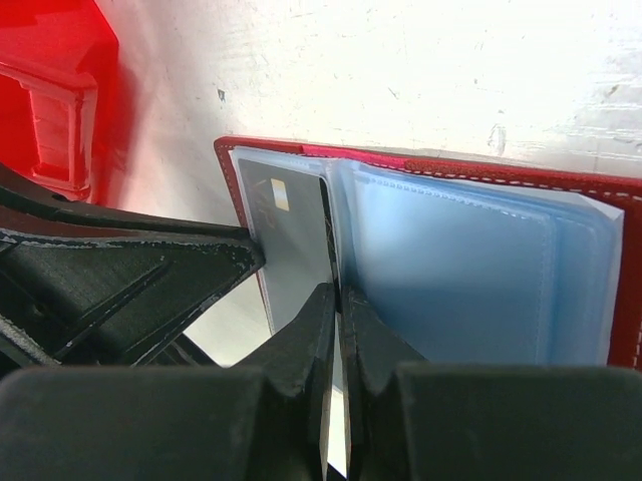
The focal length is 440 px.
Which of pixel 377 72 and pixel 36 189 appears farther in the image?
pixel 36 189

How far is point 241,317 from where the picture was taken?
0.896 ft

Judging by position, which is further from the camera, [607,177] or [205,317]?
[205,317]

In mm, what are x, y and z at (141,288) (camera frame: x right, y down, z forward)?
(-68, 18, 170)

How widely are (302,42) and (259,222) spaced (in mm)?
76

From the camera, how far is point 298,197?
14.7 cm

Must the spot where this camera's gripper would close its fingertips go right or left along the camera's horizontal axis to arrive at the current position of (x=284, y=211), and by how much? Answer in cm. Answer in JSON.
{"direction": "left", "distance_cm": 1.9}

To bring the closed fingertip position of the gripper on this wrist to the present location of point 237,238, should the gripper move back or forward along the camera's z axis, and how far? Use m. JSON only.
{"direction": "forward", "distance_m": 0.033}

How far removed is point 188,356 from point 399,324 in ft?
1.072

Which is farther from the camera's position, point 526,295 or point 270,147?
point 270,147

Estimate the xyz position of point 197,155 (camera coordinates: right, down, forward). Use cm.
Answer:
(-5.9, -4.0, 21.0)

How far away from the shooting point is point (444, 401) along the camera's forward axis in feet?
0.107

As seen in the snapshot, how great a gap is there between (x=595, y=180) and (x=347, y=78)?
6.6cm

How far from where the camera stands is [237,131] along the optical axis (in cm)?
17.3

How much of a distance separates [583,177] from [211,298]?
14.1 centimetres

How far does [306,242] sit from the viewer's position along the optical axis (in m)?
0.155

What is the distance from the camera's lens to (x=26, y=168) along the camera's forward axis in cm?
27.8

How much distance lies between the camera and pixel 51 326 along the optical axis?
0.161 meters

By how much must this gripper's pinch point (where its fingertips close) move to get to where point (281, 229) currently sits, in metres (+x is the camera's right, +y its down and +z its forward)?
(-0.020, -0.022, 0.017)

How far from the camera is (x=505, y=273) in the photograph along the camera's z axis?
0.316 feet

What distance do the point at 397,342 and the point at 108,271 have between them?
0.120 meters

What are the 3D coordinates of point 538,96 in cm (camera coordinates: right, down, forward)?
(4.2, -2.8, 8.1)

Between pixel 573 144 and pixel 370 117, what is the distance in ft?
0.172

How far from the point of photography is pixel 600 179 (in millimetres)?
78

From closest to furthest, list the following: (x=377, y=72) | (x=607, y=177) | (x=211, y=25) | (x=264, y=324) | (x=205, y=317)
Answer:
(x=607, y=177) < (x=377, y=72) < (x=211, y=25) < (x=264, y=324) < (x=205, y=317)

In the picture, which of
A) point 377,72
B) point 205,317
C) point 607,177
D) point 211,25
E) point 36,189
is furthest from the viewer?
point 205,317

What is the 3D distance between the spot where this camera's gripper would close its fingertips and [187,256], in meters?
0.064
